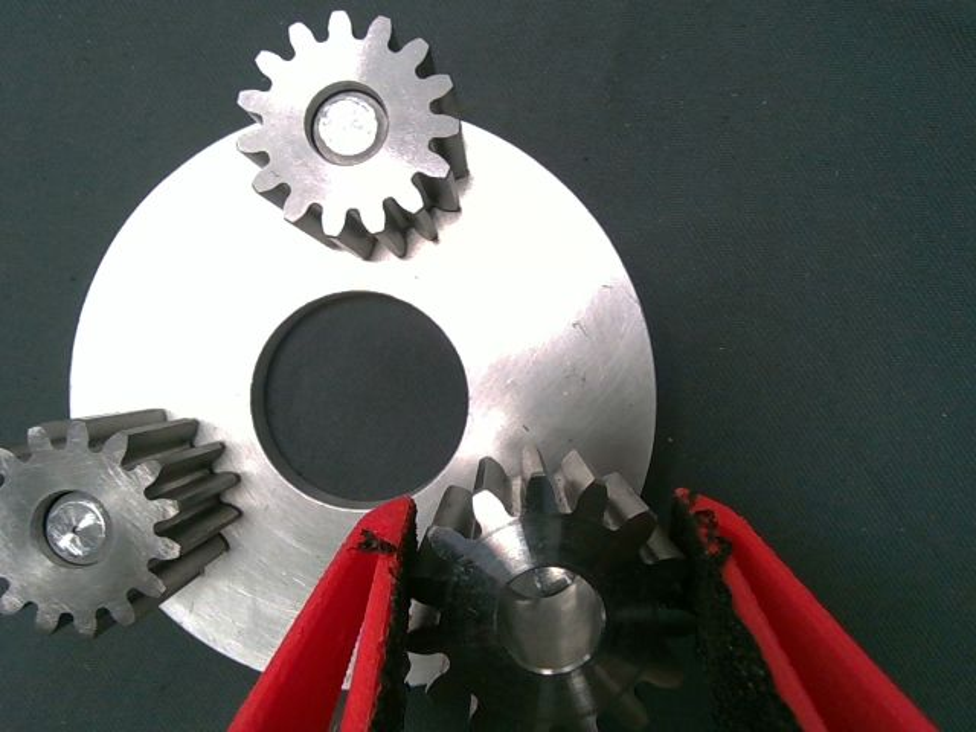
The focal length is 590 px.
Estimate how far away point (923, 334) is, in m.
0.144
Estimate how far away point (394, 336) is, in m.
0.142
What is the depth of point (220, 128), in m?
0.143
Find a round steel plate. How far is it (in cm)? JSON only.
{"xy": [523, 282], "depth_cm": 13.6}
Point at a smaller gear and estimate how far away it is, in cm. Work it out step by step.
Location: (546, 580)
Opposite edges: (413, 587), (675, 593)
Apparent size = √((675 - 413)² + (593 - 587)²) = 262 px
Actual size ≈ 3.8 cm
Distance from the camera = focal length × actual size / apparent size = 590 × 3.8 / 262 = 8.6 cm
